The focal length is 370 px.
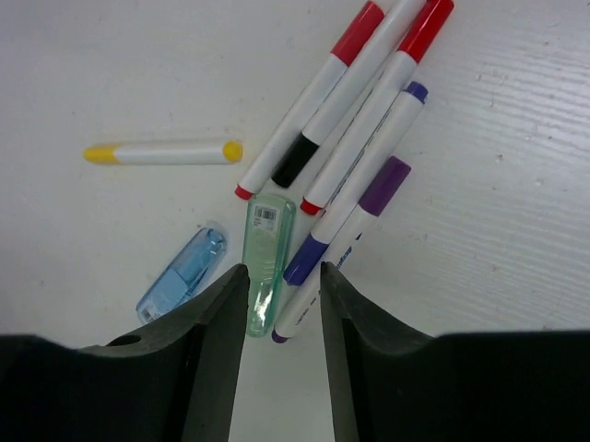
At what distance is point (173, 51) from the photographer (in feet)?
0.748

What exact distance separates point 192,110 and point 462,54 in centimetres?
15.4

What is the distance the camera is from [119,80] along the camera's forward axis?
0.808ft

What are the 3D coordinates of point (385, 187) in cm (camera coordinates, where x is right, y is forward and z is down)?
(4.4, 18.2, -1.8)

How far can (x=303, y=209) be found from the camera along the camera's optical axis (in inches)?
7.73

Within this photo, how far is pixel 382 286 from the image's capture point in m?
0.194

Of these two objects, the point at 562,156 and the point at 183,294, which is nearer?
the point at 562,156

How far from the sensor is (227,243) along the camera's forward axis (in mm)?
225

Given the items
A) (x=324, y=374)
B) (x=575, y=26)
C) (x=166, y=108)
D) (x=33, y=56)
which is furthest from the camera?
(x=33, y=56)

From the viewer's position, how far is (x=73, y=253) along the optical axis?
27.8 centimetres

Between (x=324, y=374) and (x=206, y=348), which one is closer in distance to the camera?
(x=206, y=348)

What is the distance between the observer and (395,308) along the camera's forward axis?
0.192 m

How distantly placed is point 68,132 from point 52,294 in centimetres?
13.0

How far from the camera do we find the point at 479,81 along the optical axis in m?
0.169

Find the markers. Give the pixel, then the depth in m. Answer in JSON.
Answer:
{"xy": [380, 145], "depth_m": 0.181}

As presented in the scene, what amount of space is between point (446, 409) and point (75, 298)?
12.36 inches

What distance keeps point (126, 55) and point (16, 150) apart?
13.4 cm

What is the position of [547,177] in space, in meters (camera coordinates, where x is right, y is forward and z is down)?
(0.113, 0.162, -0.021)
